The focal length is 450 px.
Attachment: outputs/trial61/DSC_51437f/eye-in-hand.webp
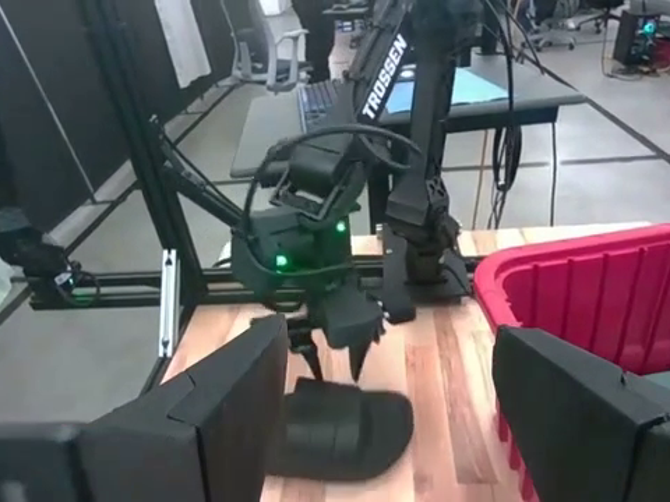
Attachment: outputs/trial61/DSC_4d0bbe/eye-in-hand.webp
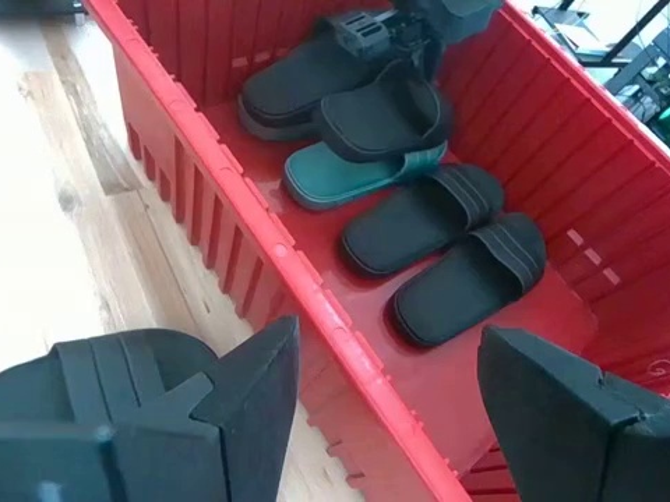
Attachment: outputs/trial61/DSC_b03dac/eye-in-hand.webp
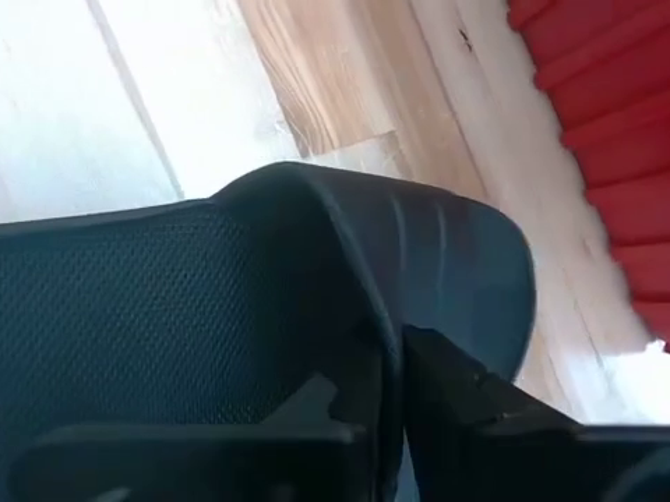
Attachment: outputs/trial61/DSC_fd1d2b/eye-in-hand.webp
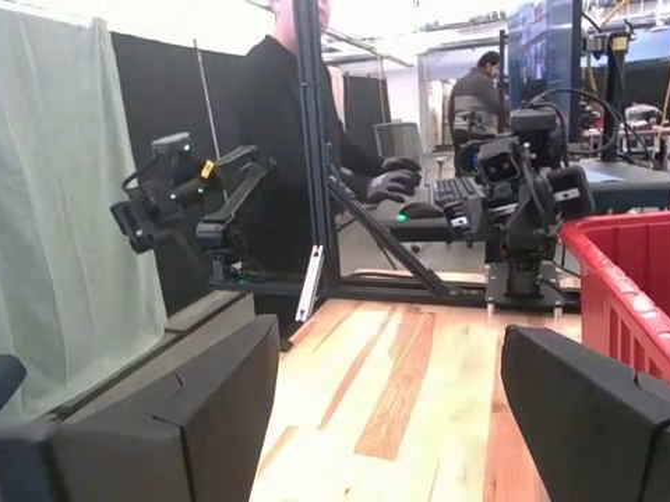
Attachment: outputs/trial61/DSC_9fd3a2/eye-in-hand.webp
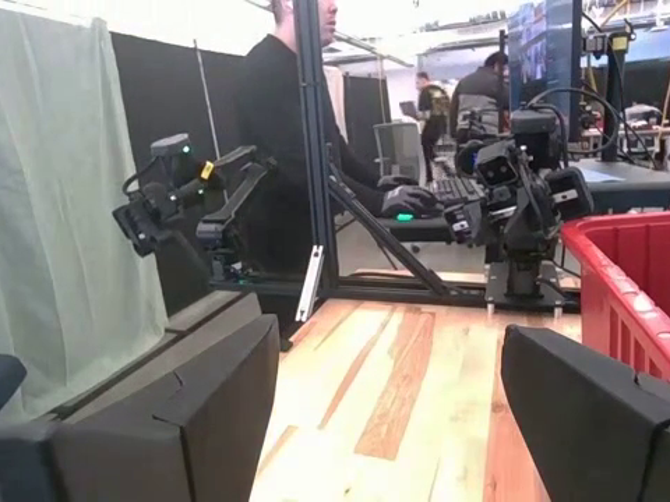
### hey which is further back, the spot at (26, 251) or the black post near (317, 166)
the spot at (26, 251)

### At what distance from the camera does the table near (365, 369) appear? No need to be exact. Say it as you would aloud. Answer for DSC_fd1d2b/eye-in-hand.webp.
sixty-two centimetres

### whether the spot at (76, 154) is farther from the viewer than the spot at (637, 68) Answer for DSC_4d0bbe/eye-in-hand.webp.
no

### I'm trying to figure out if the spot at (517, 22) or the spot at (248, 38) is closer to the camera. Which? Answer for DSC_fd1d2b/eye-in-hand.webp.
the spot at (517, 22)

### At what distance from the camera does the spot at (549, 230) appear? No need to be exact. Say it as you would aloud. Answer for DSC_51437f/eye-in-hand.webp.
seventy-nine centimetres

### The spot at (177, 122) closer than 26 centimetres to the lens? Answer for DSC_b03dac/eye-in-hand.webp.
yes

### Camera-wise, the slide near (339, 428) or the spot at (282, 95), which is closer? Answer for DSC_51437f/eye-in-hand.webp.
the slide near (339, 428)

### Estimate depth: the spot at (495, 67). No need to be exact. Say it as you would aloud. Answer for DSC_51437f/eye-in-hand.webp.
one hundred twenty-one centimetres

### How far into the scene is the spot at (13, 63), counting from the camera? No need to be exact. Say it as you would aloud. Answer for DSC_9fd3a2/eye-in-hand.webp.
one hundred ninety-seven centimetres

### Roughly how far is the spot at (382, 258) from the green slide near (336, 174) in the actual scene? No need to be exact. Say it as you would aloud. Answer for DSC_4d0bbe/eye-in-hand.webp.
twelve centimetres

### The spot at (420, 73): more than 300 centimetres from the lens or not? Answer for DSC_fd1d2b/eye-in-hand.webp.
yes

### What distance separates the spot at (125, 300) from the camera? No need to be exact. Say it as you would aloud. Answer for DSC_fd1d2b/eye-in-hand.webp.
two hundred fifty-three centimetres

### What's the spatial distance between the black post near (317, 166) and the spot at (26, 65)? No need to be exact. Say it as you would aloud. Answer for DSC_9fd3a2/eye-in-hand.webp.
one hundred ninety-three centimetres

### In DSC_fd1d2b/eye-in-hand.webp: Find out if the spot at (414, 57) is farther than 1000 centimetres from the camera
no

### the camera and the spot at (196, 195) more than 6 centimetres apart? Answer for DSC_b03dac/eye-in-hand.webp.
yes

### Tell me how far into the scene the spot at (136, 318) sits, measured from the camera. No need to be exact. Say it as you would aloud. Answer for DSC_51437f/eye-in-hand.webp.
two hundred six centimetres

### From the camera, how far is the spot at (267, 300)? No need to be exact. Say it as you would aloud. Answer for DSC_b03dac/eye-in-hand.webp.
thirteen centimetres

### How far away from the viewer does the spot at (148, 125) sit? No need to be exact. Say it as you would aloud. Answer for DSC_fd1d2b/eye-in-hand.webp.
two hundred seventy-two centimetres

